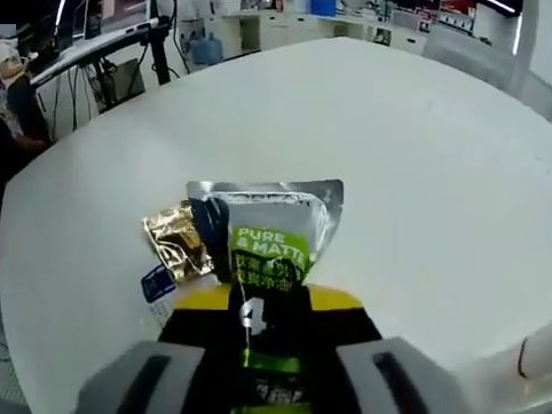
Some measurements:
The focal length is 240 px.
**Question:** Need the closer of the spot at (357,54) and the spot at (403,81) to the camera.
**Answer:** the spot at (403,81)

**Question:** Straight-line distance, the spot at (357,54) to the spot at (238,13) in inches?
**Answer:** 119.4 inches

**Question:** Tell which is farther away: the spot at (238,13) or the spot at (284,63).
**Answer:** the spot at (238,13)

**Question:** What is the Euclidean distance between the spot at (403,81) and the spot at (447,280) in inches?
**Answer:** 16.7 inches

